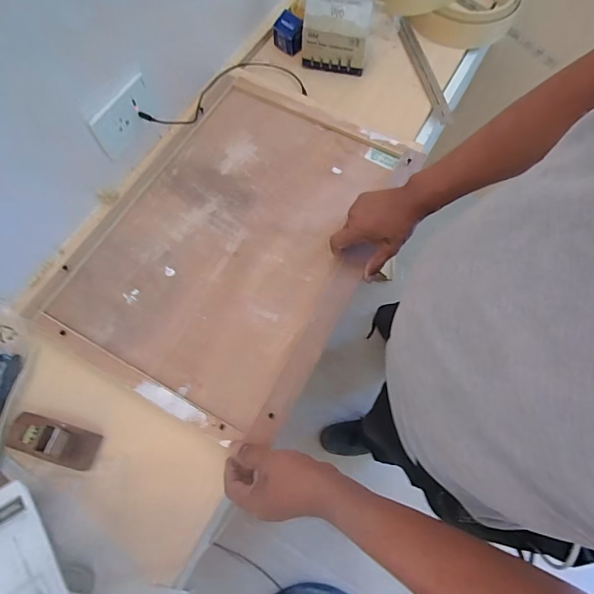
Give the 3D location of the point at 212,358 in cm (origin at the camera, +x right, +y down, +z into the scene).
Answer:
(-11.6, 8.4, 53.5)

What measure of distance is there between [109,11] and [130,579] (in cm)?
98.8

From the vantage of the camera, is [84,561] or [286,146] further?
[286,146]

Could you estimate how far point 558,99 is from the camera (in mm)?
389

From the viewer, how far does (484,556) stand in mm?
335

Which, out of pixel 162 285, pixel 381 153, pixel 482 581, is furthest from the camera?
pixel 381 153

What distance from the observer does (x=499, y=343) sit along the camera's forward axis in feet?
0.764

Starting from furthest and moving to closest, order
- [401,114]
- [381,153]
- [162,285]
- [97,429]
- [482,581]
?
[401,114] > [381,153] > [162,285] > [97,429] > [482,581]

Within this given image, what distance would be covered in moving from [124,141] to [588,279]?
2.142ft

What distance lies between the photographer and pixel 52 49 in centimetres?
78.0

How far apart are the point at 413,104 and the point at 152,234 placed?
1.808 ft

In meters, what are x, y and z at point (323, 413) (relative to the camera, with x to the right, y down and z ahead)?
(0.090, 0.402, 1.336)

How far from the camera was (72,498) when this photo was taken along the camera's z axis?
0.478 meters

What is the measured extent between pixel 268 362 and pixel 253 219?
0.232m

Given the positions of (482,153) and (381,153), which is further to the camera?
(381,153)

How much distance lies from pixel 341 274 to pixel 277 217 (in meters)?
0.141

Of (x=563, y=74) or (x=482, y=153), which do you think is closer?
(x=563, y=74)

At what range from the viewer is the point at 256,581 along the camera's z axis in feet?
3.759

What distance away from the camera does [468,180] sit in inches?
18.55

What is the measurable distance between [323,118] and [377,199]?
0.259 m

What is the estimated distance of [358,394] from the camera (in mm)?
1458

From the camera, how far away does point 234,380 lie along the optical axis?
522 mm

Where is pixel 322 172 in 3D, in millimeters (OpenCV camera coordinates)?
(43, -211, 658)
